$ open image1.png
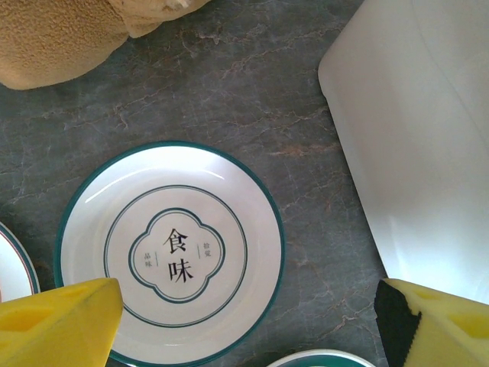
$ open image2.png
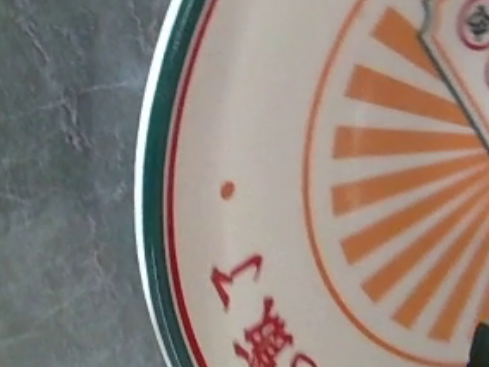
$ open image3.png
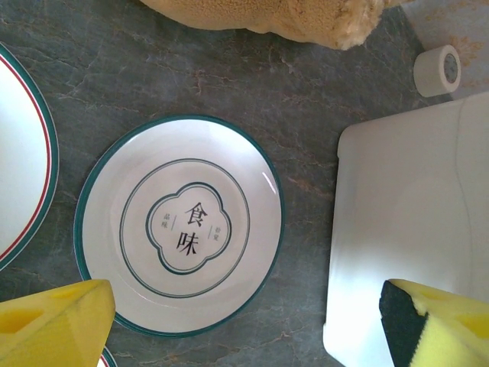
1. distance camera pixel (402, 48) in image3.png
42.6 cm
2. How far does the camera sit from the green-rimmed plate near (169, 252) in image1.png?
24.9 cm
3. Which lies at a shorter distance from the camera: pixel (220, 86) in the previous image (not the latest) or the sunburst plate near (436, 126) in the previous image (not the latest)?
Pixel (220, 86) in the previous image (not the latest)
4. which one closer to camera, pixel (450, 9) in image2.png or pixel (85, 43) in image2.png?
Pixel (85, 43) in image2.png
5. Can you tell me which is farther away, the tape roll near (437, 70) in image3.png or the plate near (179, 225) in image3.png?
The tape roll
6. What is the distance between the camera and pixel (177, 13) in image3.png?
20.7 cm
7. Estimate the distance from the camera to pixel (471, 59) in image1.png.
13.8 cm
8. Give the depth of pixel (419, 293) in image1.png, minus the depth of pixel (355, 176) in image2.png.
-6.0 cm
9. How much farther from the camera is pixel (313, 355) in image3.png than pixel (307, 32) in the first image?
6.3 cm
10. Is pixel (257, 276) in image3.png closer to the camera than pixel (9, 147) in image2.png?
No
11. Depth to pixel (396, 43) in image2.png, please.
13.1 cm
